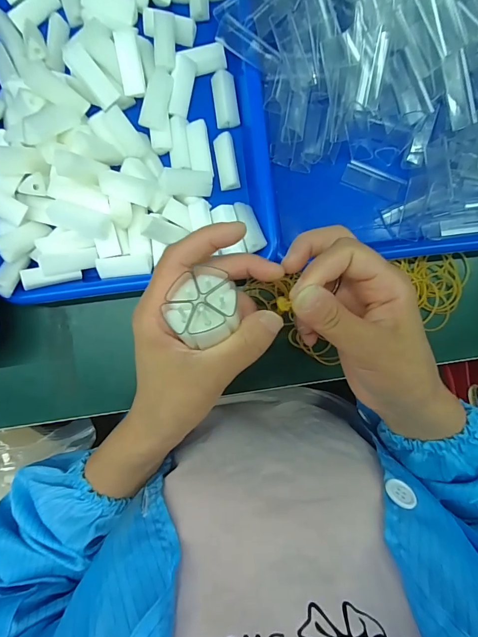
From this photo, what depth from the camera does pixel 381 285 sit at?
205 mm

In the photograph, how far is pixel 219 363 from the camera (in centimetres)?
19.6

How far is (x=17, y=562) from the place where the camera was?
26.1 centimetres

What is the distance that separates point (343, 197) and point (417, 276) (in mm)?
101

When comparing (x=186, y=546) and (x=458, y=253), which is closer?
(x=186, y=546)

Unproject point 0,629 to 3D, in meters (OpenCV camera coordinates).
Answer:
(-0.152, 0.198, 0.225)

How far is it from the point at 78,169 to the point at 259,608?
304 mm

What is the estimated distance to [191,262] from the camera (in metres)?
0.195

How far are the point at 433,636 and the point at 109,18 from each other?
1.545 feet

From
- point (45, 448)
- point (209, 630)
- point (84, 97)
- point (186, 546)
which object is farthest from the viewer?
point (45, 448)

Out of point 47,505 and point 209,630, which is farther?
point 47,505

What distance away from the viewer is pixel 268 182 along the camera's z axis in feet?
0.994

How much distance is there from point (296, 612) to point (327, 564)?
2.9 centimetres

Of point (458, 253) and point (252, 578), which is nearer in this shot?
point (252, 578)

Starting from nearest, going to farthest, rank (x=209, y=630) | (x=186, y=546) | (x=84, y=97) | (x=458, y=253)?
(x=209, y=630), (x=186, y=546), (x=84, y=97), (x=458, y=253)

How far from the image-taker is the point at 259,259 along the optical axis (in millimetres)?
214

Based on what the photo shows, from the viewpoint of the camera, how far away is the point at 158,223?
0.287 m

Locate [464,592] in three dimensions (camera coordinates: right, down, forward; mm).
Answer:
(117, 143, 185)

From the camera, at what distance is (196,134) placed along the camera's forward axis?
312 millimetres

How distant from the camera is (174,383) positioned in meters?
0.206

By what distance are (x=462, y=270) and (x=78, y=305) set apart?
1.189 ft

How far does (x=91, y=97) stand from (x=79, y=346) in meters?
0.217

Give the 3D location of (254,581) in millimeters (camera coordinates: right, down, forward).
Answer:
(8, 141, 190)
